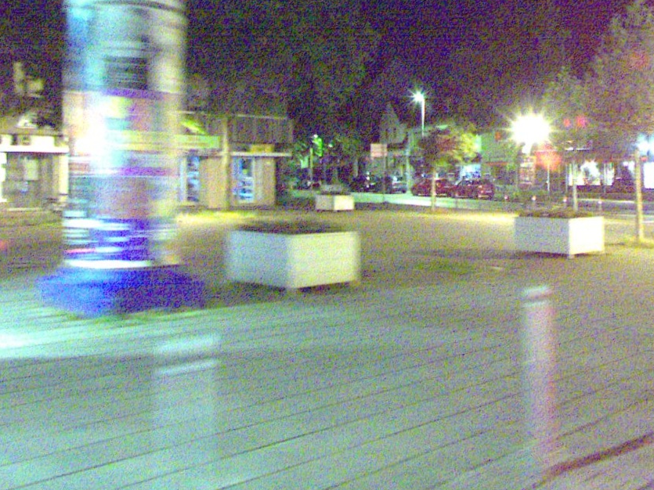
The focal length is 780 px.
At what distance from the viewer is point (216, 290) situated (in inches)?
377

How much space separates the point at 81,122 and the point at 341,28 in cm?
2027

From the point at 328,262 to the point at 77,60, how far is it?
395 centimetres

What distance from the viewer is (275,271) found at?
9.76 metres

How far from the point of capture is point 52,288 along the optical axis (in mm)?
8283

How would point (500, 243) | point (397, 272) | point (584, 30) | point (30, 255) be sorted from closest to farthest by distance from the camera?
point (397, 272)
point (30, 255)
point (500, 243)
point (584, 30)

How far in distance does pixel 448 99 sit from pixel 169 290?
67.1 metres

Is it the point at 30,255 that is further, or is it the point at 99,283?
the point at 30,255

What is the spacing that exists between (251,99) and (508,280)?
25.0 m

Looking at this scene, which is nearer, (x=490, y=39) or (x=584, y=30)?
(x=490, y=39)

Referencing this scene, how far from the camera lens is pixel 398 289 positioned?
9.82 metres

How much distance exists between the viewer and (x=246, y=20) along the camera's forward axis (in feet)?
93.2

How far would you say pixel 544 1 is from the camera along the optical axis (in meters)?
52.8

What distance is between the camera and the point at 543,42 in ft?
165

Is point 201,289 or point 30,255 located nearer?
point 201,289

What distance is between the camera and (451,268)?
40.0ft

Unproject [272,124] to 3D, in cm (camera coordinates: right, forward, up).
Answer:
(-276, 3883, 586)

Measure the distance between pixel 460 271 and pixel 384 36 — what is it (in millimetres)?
17148

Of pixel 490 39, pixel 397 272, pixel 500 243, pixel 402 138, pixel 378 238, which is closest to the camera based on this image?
pixel 397 272

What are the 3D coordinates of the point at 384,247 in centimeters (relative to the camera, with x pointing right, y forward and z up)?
(112, 1577, -4)

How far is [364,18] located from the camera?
27.1 metres

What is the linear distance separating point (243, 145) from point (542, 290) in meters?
30.1

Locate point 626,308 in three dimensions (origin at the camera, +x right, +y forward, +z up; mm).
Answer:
(3232, 8804, -637)
